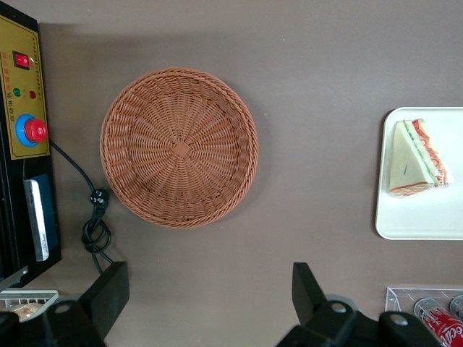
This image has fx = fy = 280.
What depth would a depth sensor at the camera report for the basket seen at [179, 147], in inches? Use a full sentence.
Looking through the camera, the basket seen at [179, 147] is about 21.7 inches away.
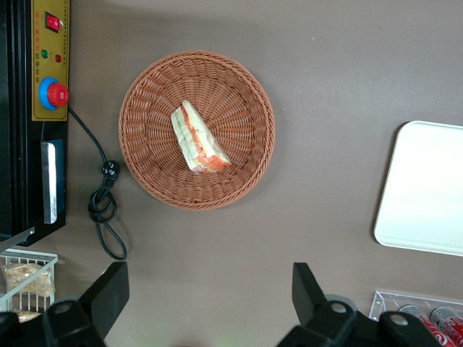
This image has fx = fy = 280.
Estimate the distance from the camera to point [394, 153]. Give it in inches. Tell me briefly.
The scene depth at point [394, 153] is 21.9 inches.
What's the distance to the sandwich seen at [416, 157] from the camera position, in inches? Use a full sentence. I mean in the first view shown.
The distance between the camera and the sandwich seen at [416, 157] comes out to 18.9 inches.
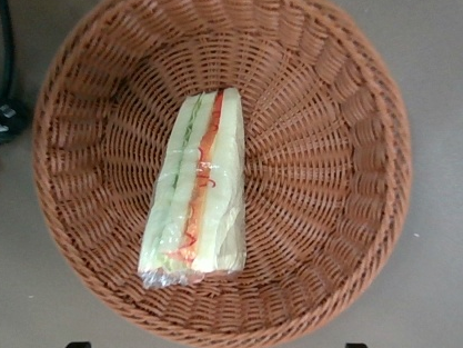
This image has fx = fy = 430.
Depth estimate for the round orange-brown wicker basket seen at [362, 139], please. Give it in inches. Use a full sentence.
From the lens, the round orange-brown wicker basket seen at [362, 139] is about 12.9 inches away.
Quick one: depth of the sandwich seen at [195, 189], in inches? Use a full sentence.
The range from the camera to the sandwich seen at [195, 189] is 11.4 inches.
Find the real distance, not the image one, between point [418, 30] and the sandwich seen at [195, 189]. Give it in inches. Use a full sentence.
The actual distance between point [418, 30] and the sandwich seen at [195, 189] is close to 8.2 inches.
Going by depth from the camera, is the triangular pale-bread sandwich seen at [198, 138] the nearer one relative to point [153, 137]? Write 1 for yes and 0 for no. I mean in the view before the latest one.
1
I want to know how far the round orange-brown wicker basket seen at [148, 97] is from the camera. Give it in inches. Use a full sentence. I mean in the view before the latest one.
The z-distance from the camera to the round orange-brown wicker basket seen at [148, 97] is 21.3 inches.
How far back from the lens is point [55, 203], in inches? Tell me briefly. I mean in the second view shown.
The depth of point [55, 203] is 20.2 inches.
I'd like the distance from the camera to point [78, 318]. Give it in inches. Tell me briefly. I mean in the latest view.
Point [78, 318] sits 17.2 inches from the camera.
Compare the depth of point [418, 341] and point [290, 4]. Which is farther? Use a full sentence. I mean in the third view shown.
Of the two, point [418, 341] and point [290, 4], the farther is point [418, 341].
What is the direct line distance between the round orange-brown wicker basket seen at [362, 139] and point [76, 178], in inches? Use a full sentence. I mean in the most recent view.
The direct distance between the round orange-brown wicker basket seen at [362, 139] and point [76, 178] works out to 9.4 inches.
